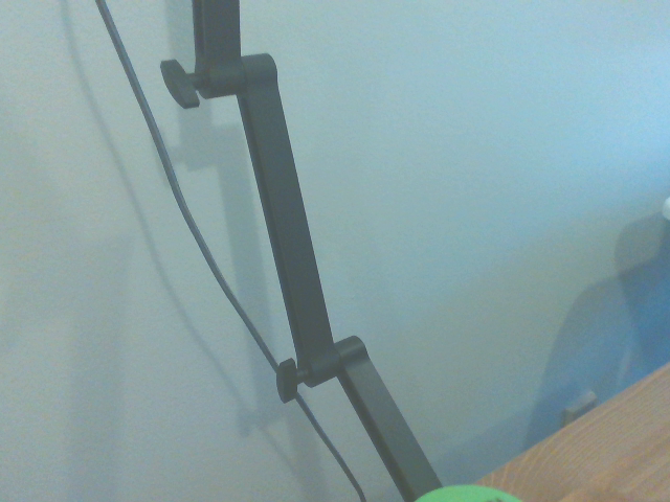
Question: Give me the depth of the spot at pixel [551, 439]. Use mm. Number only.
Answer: 469

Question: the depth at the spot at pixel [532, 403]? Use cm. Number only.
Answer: 104.6

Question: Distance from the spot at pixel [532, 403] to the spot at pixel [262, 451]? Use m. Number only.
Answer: 0.496

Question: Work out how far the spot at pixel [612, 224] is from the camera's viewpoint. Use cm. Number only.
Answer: 101.8

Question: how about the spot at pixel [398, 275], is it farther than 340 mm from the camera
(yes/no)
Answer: Yes

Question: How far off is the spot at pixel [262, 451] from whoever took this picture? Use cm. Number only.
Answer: 77.2

